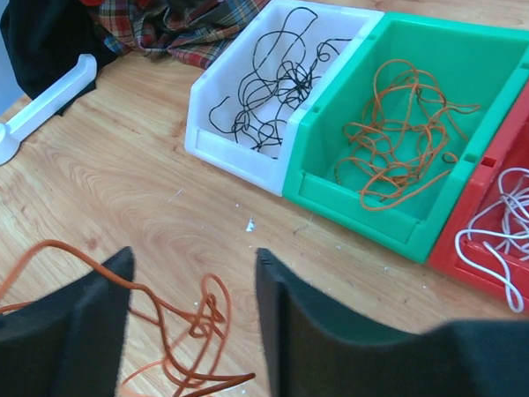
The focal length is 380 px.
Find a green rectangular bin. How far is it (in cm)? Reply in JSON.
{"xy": [480, 58], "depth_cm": 30.0}
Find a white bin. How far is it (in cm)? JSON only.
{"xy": [342, 21], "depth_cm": 35.4}
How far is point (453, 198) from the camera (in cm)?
23.9
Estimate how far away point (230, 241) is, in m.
0.355
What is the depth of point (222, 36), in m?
0.495
